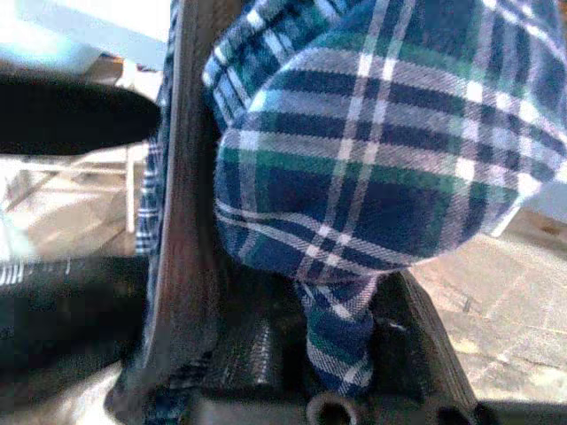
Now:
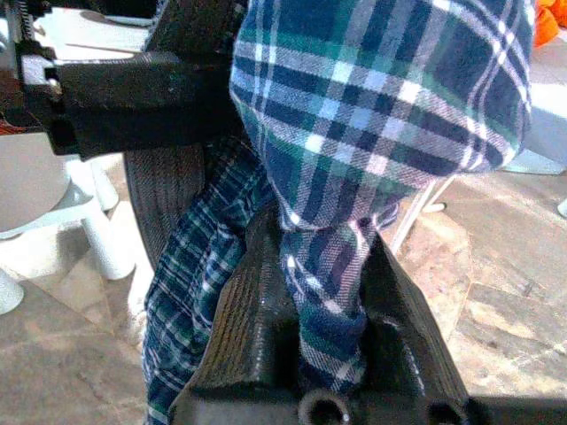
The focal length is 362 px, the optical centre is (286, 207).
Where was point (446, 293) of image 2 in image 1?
hidden
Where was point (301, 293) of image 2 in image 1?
moved
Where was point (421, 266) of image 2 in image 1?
hidden
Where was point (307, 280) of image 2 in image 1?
moved
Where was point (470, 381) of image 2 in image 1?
hidden
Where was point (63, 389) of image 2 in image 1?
out of view
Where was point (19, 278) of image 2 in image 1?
out of view
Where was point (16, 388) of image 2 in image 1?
out of view
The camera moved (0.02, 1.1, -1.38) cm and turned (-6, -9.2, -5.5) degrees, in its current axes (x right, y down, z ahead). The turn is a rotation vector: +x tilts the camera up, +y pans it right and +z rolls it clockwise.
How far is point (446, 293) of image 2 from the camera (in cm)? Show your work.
Match in image 1: hidden, so can't triangulate
Estimated depth: about 98.8 cm
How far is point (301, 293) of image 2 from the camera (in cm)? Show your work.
Match in image 1: it moved, so can't triangulate
Estimated depth: about 6.0 cm
